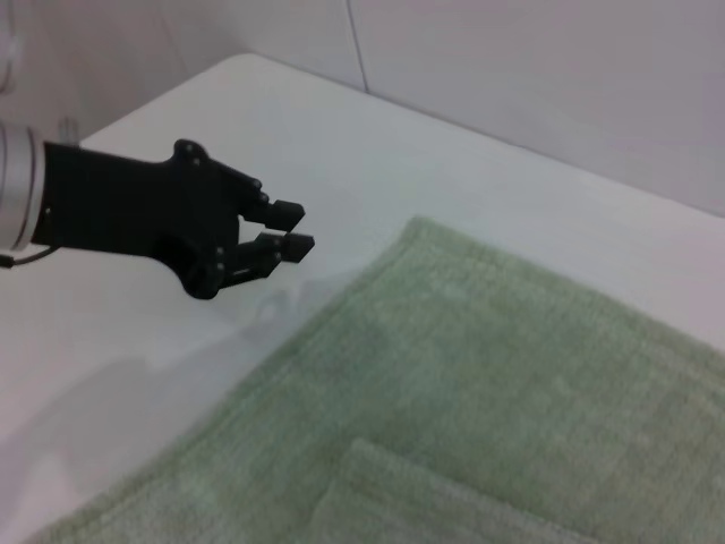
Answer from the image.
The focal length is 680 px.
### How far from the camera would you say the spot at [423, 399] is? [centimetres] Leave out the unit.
39.9

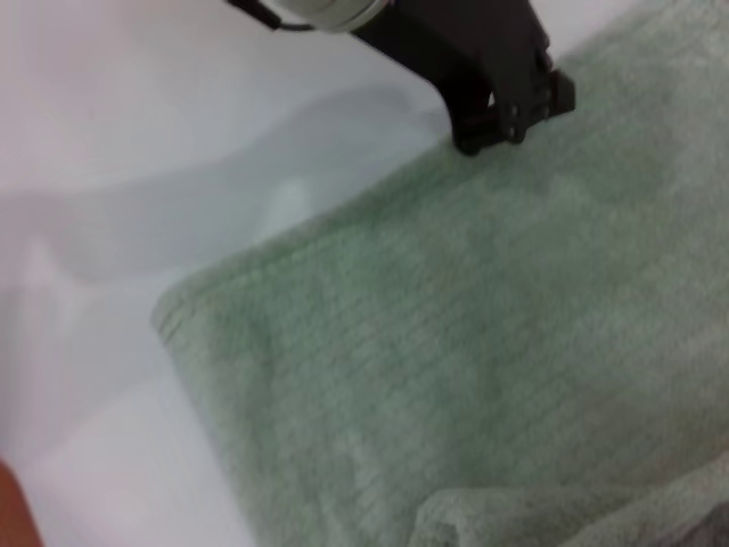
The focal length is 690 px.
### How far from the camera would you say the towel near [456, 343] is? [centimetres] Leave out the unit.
30.2

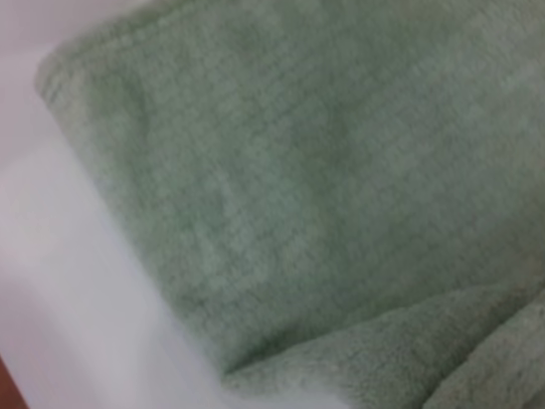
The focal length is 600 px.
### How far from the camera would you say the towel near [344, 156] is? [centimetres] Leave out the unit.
28.8

